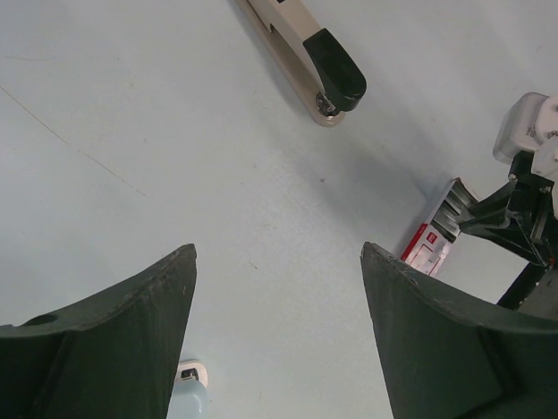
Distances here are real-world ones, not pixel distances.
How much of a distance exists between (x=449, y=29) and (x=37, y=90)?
404 millimetres

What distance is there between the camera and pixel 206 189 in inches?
12.19

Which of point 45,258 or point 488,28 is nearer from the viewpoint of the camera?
point 45,258

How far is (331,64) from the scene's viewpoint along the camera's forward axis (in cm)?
28.3

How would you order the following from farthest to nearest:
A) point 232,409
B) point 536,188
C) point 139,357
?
point 232,409 → point 536,188 → point 139,357

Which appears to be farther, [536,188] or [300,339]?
[300,339]

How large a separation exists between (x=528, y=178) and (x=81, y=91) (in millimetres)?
351

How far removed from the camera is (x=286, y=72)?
1.069ft

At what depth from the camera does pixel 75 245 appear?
0.282m

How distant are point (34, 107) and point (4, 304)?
0.155 meters

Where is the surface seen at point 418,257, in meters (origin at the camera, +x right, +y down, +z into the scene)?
(0.142, 0.049, 0.351)

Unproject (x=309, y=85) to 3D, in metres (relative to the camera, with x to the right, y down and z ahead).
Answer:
(0.029, -0.116, 0.327)

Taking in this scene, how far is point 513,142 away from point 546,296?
298 mm

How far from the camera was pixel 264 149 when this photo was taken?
324 millimetres

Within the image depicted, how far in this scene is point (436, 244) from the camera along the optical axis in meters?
0.356

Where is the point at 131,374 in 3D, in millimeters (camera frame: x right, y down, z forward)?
(-37, 41, 86)

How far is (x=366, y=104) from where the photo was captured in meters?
0.351

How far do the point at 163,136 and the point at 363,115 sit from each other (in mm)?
193

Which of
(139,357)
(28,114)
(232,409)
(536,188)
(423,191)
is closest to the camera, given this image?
(139,357)

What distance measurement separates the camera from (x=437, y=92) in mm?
373

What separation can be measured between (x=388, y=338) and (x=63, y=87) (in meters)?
0.304

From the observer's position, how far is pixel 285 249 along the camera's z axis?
327 mm

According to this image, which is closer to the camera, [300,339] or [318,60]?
[318,60]
